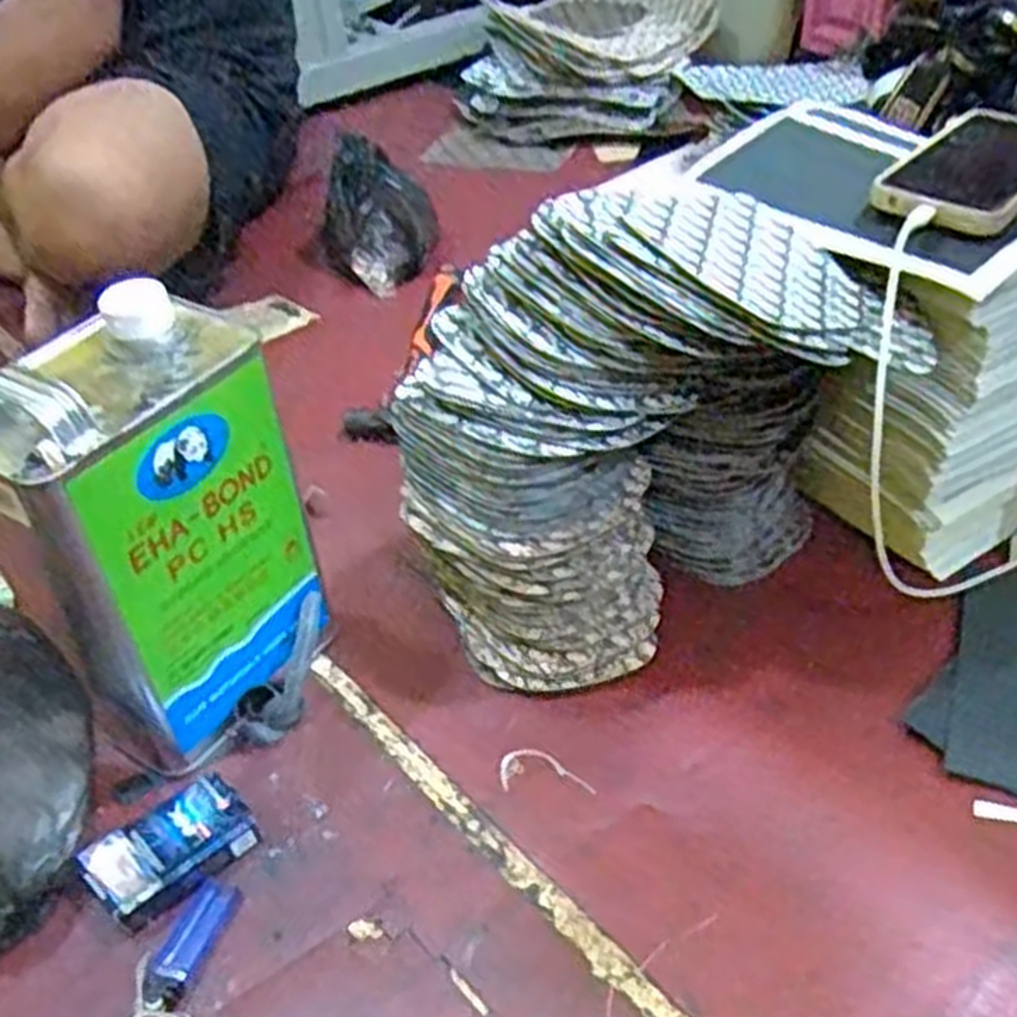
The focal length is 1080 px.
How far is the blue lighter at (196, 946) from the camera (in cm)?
60.8
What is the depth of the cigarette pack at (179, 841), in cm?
64.7
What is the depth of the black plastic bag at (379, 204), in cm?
113.6
